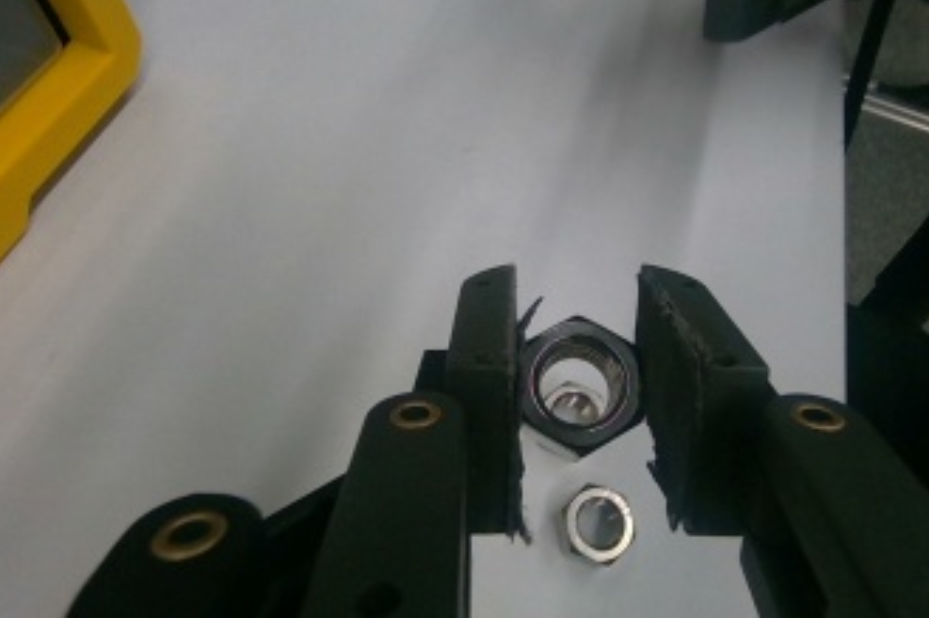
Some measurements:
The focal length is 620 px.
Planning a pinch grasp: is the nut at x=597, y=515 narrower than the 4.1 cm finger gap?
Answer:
Yes
